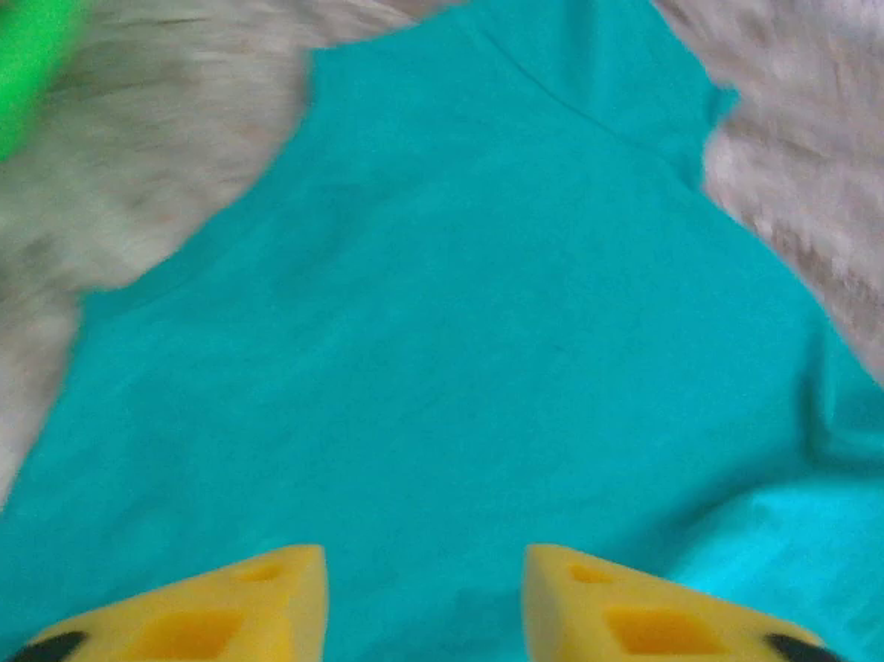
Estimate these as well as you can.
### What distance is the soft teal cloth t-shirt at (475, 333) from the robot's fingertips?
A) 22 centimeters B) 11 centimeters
A

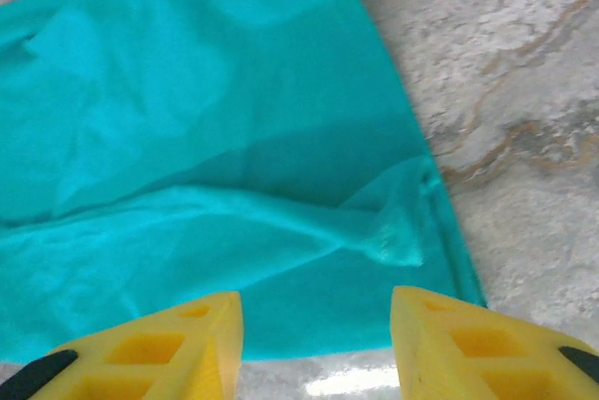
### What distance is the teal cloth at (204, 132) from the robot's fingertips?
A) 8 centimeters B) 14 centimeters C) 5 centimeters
B

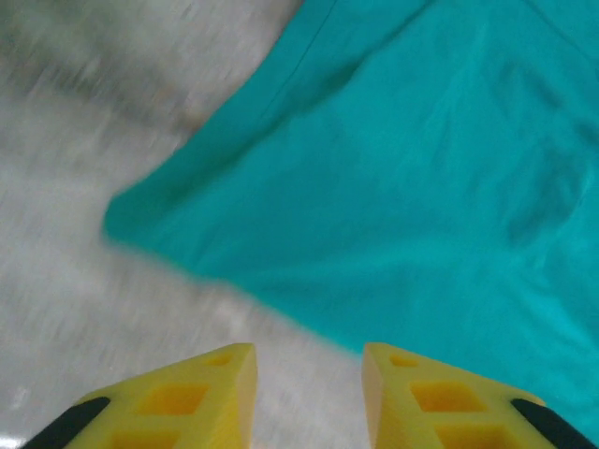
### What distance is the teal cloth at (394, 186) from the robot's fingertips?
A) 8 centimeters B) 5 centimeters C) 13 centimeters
C

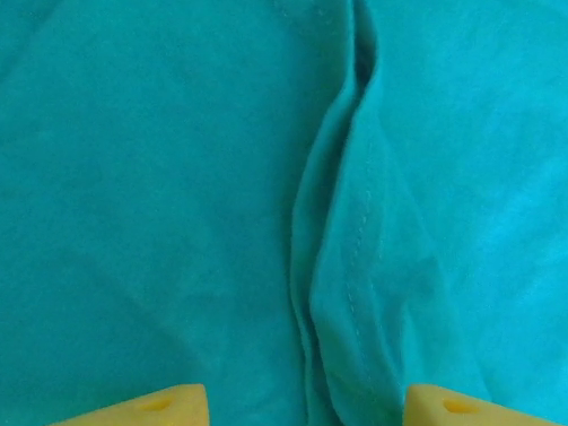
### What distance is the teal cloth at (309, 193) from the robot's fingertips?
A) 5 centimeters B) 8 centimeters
A

